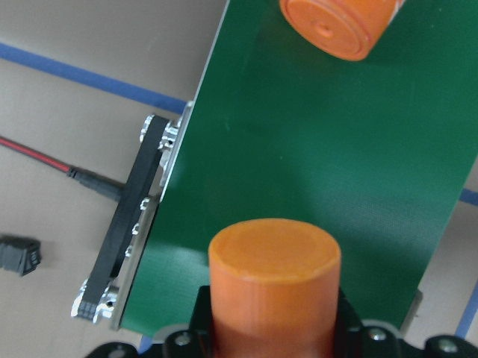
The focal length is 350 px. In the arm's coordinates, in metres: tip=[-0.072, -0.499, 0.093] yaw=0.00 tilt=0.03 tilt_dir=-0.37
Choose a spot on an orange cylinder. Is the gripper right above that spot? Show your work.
Orange cylinder: at (274, 268)
Spot straight below the gripper: (268, 304)
Offset right in the image: about 0.000 m
Offset up in the image: about 0.028 m
Image right, in the arm's axes = (cos(yaw), sin(yaw)) = (cos(0.00), sin(0.00)) = (1.000, 0.000)
Image up, in the arm's axes = (-sin(yaw), cos(yaw)) = (0.000, 1.000)
Move = offset right * image right + offset up * image up = 0.000 * (1.000, 0.000) + 0.028 * (0.000, 1.000) = (0.000, 0.028) m
New position = tip + move = (-0.072, -0.499) + (0.000, 0.028) = (-0.072, -0.471) m
Length of the move = sqrt(0.000^2 + 0.028^2) = 0.028 m
Lined up (within 0.02 m)? 0.028 >= 0.02, so no
